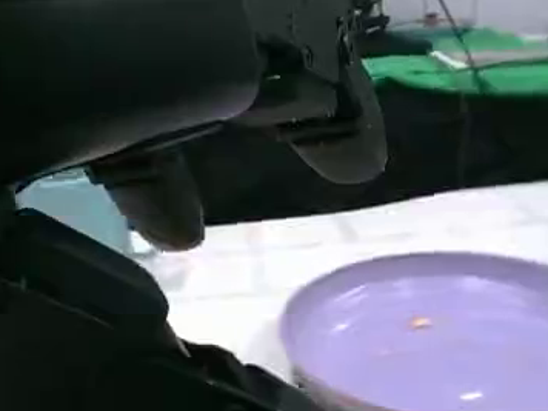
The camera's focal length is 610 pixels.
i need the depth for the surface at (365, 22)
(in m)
1.405 metres
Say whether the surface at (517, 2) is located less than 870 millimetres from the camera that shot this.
no
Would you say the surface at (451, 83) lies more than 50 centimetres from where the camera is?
yes
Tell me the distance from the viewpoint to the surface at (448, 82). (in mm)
919 millimetres
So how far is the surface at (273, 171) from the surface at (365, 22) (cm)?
62.6 centimetres
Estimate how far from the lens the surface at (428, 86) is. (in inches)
36.0 inches
